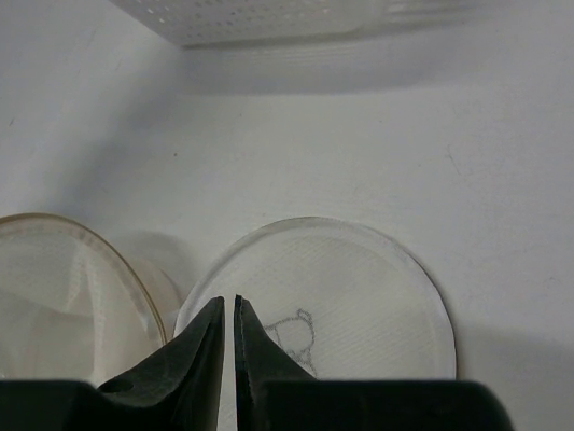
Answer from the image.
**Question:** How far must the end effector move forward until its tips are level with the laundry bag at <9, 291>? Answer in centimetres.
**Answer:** 8.4 cm

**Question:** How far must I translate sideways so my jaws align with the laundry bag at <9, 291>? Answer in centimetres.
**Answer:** left 15.7 cm

